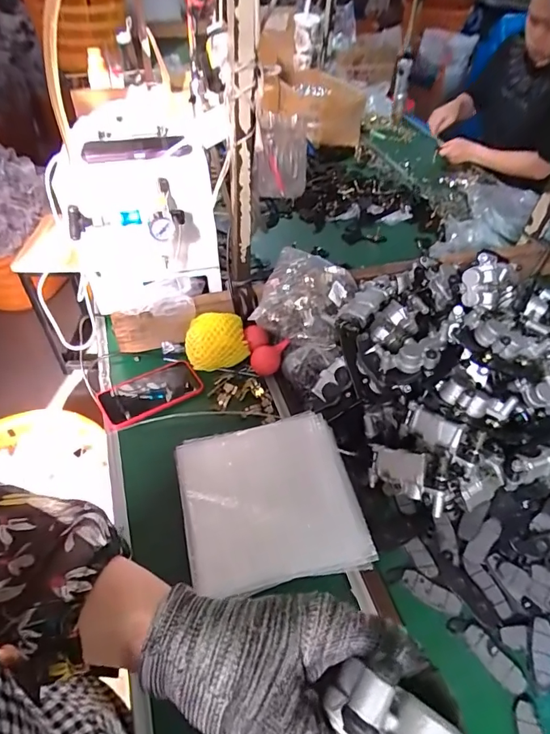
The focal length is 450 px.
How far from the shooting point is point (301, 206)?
1.203 m

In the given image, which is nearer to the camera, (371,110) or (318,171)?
(318,171)

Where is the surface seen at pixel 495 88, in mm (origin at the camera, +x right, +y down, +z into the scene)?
(705, -889, 1429)

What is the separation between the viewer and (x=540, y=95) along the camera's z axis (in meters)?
1.286

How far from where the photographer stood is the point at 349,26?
1.780 meters

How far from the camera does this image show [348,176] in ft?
4.406

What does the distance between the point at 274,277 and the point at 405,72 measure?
84.5cm

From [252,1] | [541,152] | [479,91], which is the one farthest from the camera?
[479,91]

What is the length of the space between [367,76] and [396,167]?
76.5cm

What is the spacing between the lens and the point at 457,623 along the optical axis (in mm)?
527

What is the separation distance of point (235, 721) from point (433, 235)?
1126mm

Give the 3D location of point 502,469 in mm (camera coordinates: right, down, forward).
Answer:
(310, 140, 611)

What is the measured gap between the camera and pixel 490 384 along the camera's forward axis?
711 millimetres

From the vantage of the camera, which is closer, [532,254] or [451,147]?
[532,254]

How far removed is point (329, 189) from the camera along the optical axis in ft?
4.044

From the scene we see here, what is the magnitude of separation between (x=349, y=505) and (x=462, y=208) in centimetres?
97.7

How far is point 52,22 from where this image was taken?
1.407 ft

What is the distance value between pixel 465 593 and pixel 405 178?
114.9 cm

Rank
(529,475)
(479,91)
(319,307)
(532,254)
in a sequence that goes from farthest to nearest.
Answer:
(479,91)
(532,254)
(319,307)
(529,475)

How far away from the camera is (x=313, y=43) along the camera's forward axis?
1.588 meters

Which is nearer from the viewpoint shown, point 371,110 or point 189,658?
point 189,658

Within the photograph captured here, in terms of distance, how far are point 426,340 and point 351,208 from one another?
64.5 cm

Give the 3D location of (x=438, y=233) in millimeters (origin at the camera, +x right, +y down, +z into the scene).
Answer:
(403, -329, 1108)
